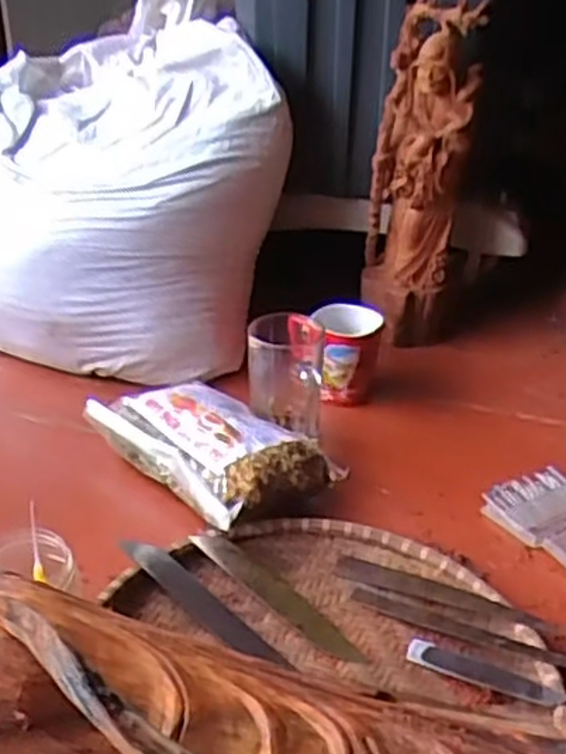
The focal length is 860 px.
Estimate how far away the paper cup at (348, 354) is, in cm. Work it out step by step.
Edges: (348, 302), (348, 406)
Physical span: about 11.5 cm
Span in pixels = 406 - 302 = 104 px
Distance from the camera = focal length * physical span / span in pixels = 860 * 11.5 / 104 = 95.1 cm
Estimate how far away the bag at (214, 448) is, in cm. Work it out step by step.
Edges: (88, 399), (289, 503)
Physical span: about 22.2 cm
Span in pixels = sqrt((289 - 88)^2 + (503 - 399)^2) = 226 px
Distance from the camera = focal length * physical span / span in pixels = 860 * 22.2 / 226 = 84.5 cm
